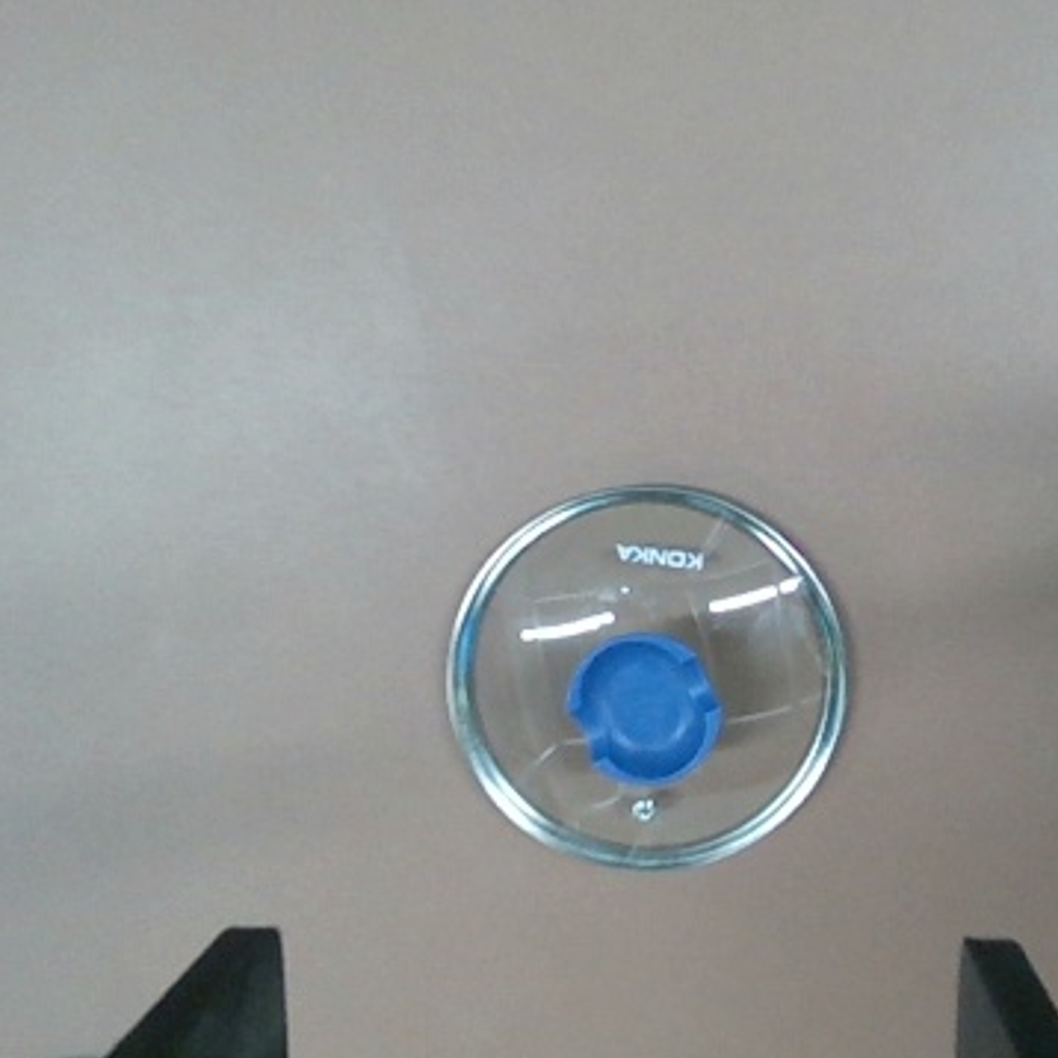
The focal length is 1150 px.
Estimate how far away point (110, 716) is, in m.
0.508
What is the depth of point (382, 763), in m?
0.511
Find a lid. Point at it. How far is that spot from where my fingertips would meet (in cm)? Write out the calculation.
Where the fingertips would meet: at (623, 1004), depth: about 16.4 cm
Lid: at (648, 678), depth: about 45.0 cm
Forward = object depth - fingertip depth = 45.0 - 16.4 = 28.6 cm
Right of the fingertips: about -0.8 cm
Down from the fingertips: about -2.0 cm
Straight-line distance = sqrt(forward^2 + right^2 + down^2) = sqrt(28.6^2 + (-0.8)^2 + (-2.0)^2) = 28.7 cm
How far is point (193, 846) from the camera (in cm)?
51.7
